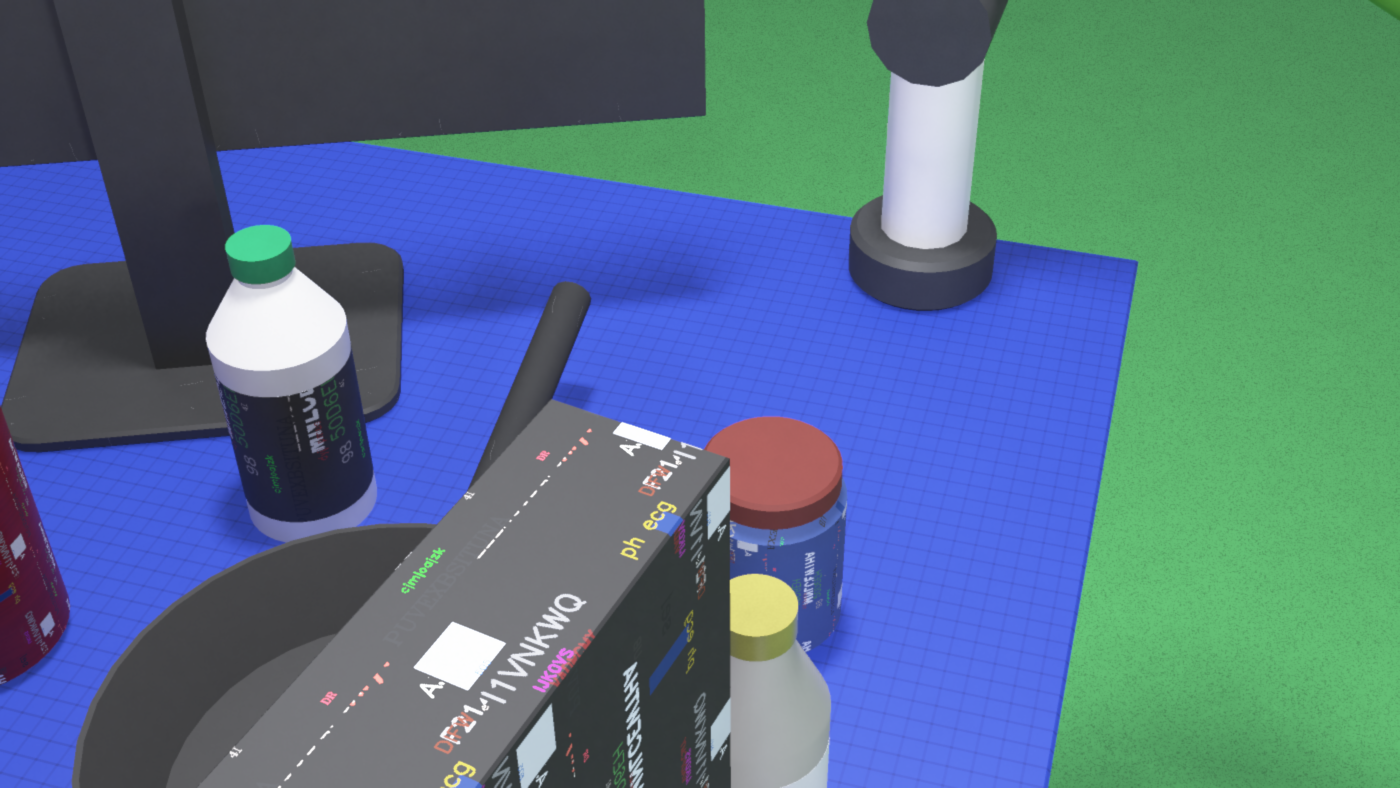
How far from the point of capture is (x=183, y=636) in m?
0.769

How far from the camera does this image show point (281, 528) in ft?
2.815

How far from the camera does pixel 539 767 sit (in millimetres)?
399

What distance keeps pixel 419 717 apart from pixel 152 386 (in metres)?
0.616

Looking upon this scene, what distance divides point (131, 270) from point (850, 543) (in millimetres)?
414

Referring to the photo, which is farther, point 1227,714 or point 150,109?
point 1227,714

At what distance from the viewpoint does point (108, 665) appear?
801 mm

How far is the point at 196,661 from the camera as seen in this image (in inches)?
30.41

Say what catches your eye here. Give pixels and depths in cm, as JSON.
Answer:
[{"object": "monitor", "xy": [269, 92], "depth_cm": 88.9}]

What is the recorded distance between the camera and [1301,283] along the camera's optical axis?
2122 mm

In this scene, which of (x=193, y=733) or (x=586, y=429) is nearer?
(x=586, y=429)

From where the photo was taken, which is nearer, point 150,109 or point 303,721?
point 303,721

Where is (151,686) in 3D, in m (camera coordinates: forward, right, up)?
(0.752, -0.244, -0.130)

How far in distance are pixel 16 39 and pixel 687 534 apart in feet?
1.889

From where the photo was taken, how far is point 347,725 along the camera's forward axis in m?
0.386

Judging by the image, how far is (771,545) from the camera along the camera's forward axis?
29.27 inches

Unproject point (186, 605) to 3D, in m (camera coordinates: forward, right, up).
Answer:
(0.772, -0.234, -0.097)

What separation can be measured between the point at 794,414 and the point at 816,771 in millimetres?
336
